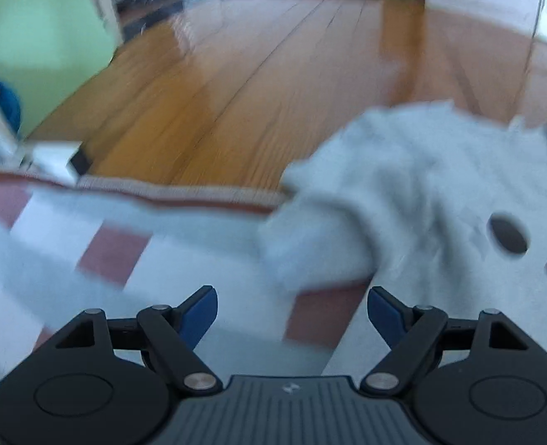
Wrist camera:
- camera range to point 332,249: 21 cm
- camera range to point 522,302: 16 cm
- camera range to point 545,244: 19 cm
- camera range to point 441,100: 33 cm
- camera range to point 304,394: 6 cm
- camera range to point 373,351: 16 cm
